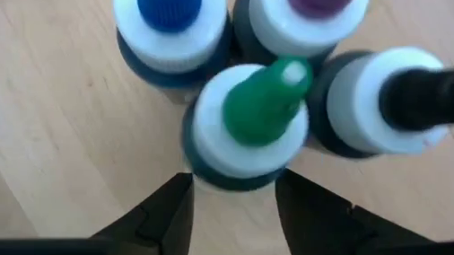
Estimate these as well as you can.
Prompt: How long is a straight line from the fingertips to the green-tipped bottle near (256, 111)? Give it in meters.
Response: 0.052 meters

